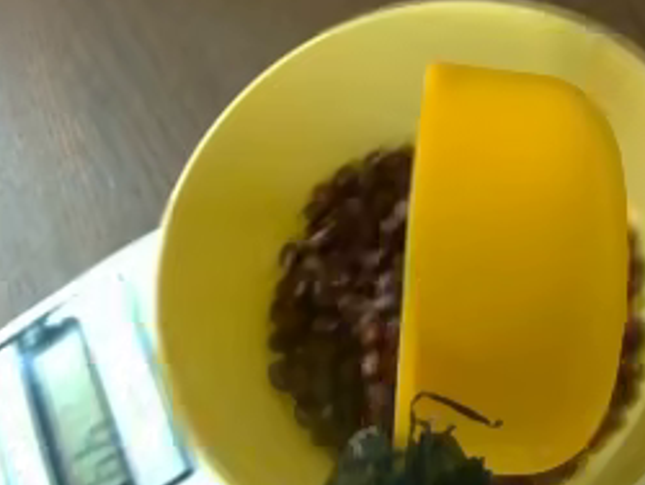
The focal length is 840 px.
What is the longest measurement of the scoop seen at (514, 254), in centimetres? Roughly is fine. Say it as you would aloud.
Six centimetres.

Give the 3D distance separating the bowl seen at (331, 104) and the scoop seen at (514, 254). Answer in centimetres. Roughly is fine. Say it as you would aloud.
Ten centimetres.

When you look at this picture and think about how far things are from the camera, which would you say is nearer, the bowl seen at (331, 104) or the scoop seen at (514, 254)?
The scoop.

